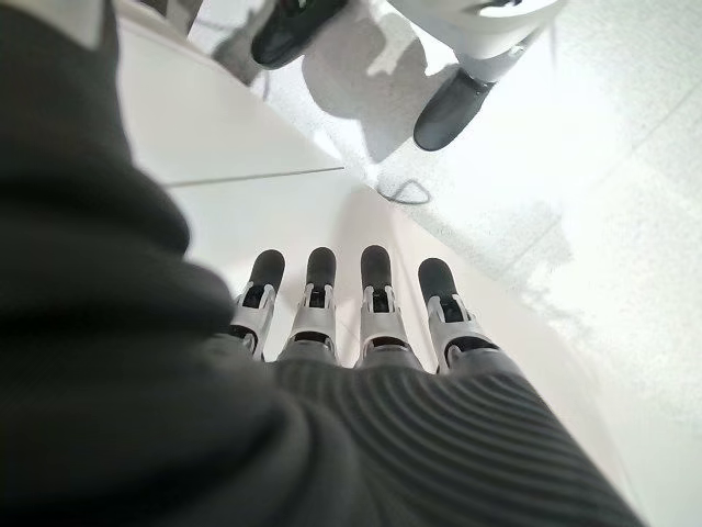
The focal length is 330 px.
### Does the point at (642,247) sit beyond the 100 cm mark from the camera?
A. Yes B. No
B. No

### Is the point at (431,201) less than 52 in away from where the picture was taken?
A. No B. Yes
B. Yes

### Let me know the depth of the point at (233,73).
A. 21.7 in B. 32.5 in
A. 21.7 in

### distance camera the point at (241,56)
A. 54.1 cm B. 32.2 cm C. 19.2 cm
A. 54.1 cm

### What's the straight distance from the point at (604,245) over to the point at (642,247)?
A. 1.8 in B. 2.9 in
A. 1.8 in

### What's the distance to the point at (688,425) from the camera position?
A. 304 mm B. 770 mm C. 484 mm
C. 484 mm

